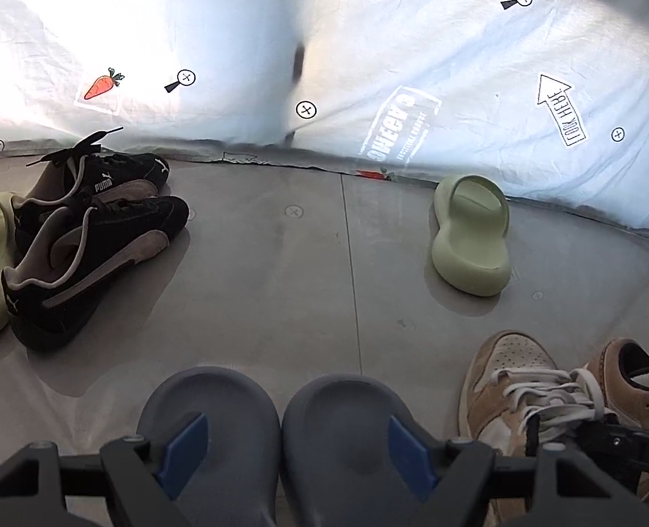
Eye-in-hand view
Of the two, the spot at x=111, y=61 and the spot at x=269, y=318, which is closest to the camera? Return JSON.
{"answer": "spot at x=269, y=318"}
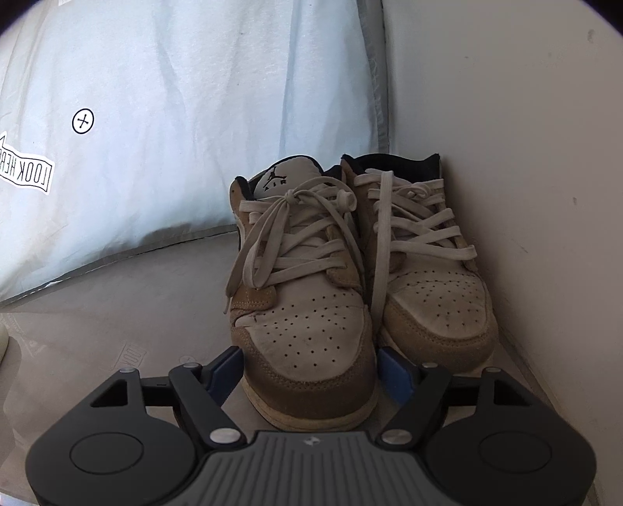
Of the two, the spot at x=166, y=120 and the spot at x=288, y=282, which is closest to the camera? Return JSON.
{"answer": "spot at x=288, y=282"}
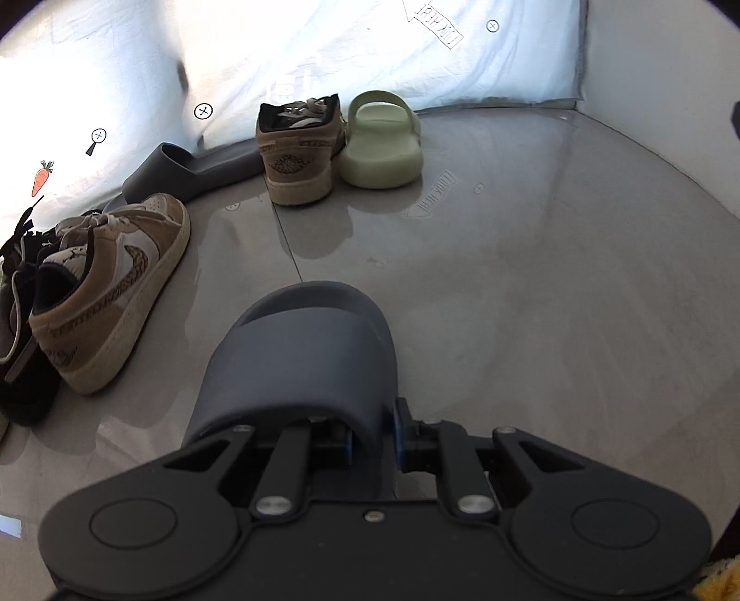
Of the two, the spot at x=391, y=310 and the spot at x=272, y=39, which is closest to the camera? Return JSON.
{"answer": "spot at x=391, y=310"}
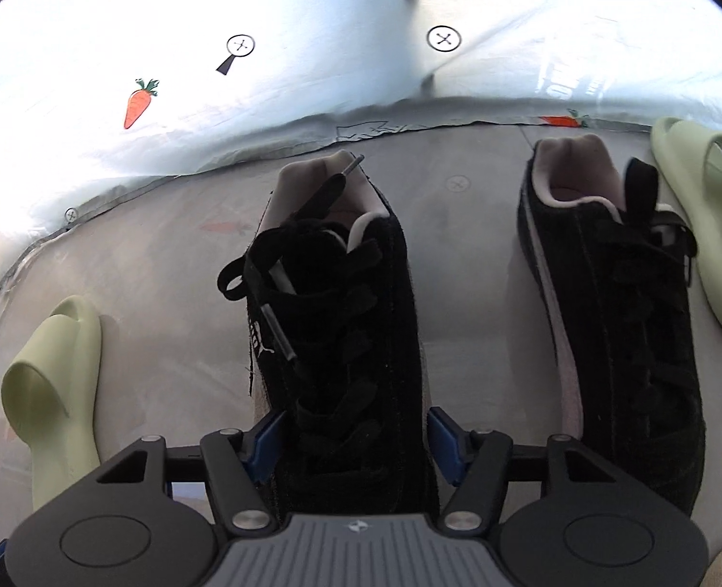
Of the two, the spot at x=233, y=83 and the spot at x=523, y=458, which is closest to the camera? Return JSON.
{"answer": "spot at x=523, y=458"}
